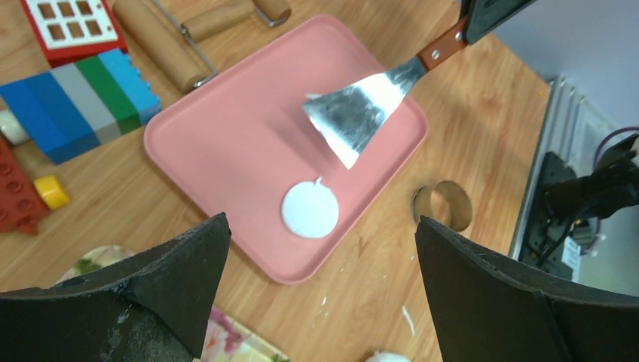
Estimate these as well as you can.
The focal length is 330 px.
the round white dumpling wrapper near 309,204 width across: 2.6in.
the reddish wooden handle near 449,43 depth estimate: 12.8in.
